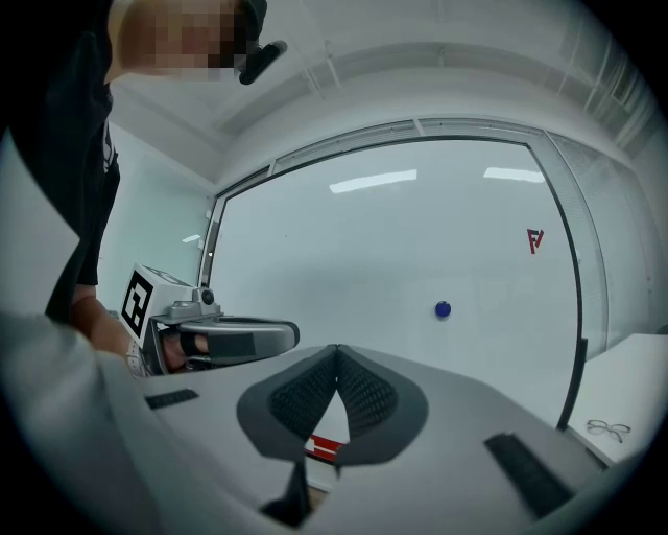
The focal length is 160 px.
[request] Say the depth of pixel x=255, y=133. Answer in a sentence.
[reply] The distance between the lens and pixel x=255, y=133 is 1507 mm.
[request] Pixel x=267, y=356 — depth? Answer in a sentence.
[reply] The camera is separated from pixel x=267, y=356 by 117 mm.
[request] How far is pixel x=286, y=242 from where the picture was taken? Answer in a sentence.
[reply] From where the picture was taken, pixel x=286, y=242 is about 434 mm away.
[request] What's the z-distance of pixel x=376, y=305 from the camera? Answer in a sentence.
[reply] The camera is separated from pixel x=376, y=305 by 316 mm.
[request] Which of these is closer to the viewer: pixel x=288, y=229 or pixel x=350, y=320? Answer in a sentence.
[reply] Checking pixel x=288, y=229 against pixel x=350, y=320, the one with less depth is pixel x=350, y=320.
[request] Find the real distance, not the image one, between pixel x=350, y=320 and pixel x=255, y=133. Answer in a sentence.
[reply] distance from pixel x=350, y=320 to pixel x=255, y=133 is roughly 2391 mm
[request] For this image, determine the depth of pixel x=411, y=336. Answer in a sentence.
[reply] Along the camera's viewing axis, pixel x=411, y=336 is 277 mm out.
